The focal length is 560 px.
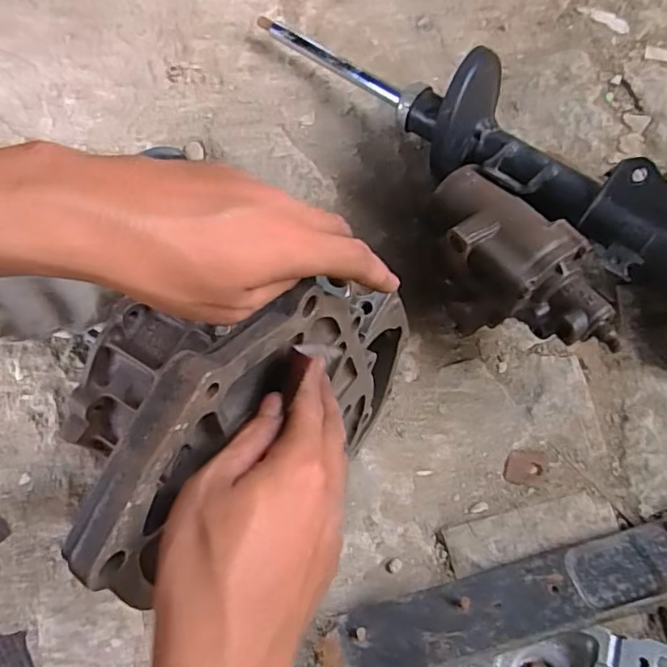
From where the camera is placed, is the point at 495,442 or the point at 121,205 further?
the point at 495,442

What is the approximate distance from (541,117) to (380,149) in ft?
0.69

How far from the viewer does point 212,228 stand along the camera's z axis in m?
0.22

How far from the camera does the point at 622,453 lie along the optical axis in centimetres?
61.9

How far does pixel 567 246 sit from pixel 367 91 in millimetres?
342

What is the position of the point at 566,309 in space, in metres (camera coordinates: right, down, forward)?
(0.220, -0.023, 0.532)

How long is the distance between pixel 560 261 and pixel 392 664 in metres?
0.41

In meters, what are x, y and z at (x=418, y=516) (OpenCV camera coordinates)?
(0.093, 0.199, 0.613)

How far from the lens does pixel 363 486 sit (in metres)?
0.61

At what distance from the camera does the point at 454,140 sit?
0.60 metres

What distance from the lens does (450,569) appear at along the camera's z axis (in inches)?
23.79

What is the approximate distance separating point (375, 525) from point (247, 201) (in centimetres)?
46.1

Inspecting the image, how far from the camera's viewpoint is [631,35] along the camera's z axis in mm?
751

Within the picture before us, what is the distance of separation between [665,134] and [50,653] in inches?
36.72

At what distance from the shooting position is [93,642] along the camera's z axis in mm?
597

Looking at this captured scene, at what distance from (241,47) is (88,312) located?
1.518ft

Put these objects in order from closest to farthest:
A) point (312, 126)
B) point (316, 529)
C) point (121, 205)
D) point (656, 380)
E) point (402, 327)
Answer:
point (121, 205)
point (316, 529)
point (402, 327)
point (656, 380)
point (312, 126)

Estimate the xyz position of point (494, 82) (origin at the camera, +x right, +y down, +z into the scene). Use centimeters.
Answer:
(17.7, -27.6, 61.6)

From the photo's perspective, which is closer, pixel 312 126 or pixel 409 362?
pixel 409 362

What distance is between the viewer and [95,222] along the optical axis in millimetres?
198

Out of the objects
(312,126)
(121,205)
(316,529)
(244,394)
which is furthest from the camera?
(312,126)

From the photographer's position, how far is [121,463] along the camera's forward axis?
8.84 inches

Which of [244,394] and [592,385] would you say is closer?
[244,394]
